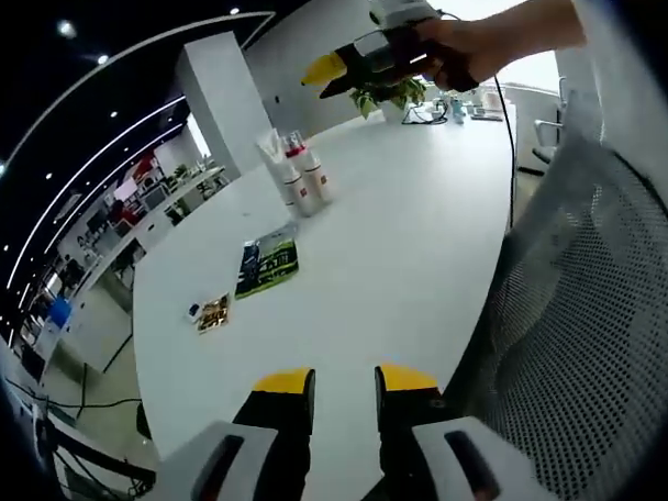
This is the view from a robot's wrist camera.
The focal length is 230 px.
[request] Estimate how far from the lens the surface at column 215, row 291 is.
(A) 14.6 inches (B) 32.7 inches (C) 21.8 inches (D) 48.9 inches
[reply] A
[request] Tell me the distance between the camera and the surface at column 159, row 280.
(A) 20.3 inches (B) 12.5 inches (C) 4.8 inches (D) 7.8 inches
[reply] A
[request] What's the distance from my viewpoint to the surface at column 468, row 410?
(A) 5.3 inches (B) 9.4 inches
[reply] A
